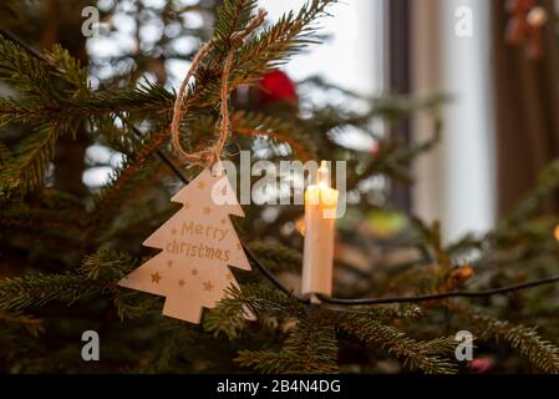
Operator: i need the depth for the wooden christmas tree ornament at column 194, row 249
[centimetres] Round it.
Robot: 63 cm
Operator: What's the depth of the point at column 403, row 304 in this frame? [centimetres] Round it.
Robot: 66 cm
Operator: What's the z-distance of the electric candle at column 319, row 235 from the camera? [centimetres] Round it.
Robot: 66 cm
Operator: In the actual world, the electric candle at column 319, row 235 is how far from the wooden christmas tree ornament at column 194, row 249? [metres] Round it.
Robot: 0.09 m
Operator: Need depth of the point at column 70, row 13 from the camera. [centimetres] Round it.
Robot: 91 cm
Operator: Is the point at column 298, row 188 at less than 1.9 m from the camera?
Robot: yes
